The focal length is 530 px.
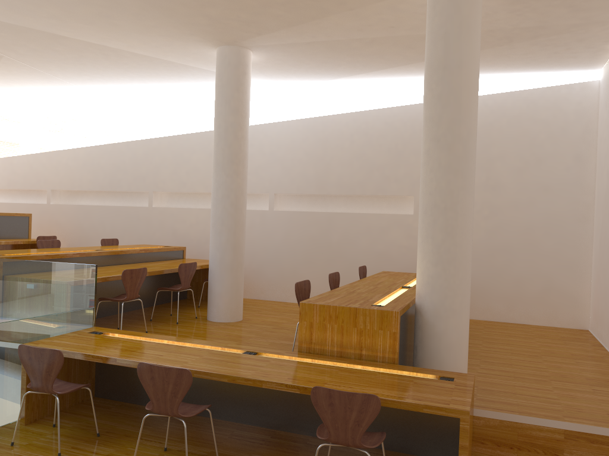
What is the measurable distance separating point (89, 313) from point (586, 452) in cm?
392

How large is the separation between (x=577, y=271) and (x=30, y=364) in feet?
20.1

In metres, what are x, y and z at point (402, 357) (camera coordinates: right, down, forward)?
(0.76, 0.99, 4.05)

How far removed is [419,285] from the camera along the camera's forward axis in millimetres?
4204

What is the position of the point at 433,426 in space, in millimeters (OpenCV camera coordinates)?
(886, 1359, 3614)

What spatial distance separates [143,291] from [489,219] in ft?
15.3

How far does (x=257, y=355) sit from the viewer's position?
3.83 metres

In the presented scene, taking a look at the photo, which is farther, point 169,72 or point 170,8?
point 169,72

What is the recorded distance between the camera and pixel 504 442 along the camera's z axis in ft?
11.5

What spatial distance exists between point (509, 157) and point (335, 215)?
2484 mm

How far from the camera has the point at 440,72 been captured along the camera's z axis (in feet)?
13.4

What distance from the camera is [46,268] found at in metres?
4.78

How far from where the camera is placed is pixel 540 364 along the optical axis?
481 centimetres

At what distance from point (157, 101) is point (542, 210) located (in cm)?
625

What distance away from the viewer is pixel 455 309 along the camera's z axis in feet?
13.3

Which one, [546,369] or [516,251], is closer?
[546,369]

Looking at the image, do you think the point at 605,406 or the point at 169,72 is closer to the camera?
the point at 605,406

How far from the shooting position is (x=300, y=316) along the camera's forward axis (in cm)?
401

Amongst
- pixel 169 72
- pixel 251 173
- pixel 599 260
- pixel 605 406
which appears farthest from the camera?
pixel 251 173

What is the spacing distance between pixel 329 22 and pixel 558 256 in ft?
13.5

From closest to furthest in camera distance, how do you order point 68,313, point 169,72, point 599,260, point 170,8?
point 68,313 < point 170,8 < point 599,260 < point 169,72

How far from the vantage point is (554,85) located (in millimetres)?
6843

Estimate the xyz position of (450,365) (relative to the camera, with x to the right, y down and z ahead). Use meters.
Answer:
(1.12, 1.06, 4.06)
